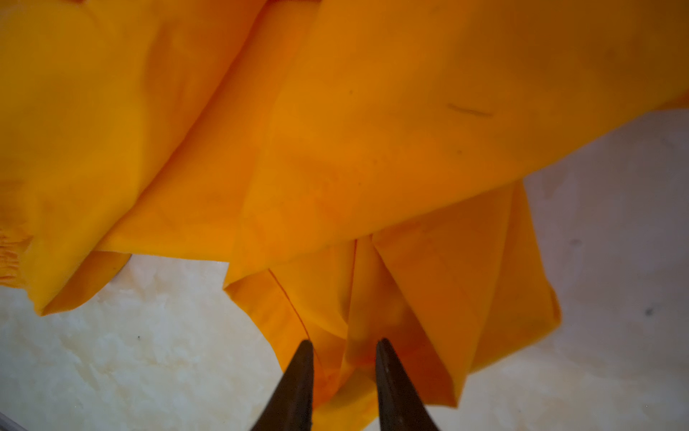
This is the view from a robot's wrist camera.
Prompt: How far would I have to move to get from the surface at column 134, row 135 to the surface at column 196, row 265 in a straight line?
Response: It's about 7.8 centimetres.

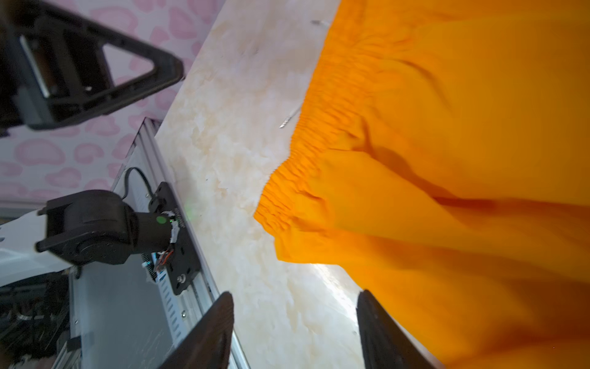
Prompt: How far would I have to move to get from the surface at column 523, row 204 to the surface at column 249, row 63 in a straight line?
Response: It's about 35.8 centimetres.

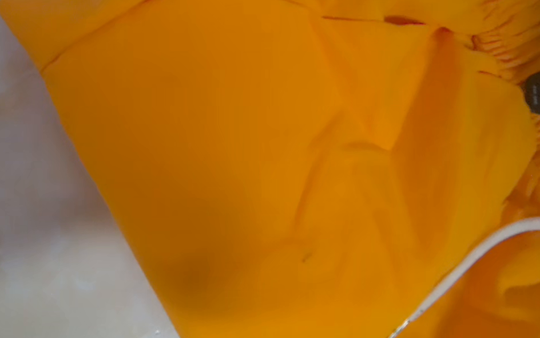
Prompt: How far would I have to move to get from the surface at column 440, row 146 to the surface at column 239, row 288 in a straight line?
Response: It's about 10.0 centimetres.

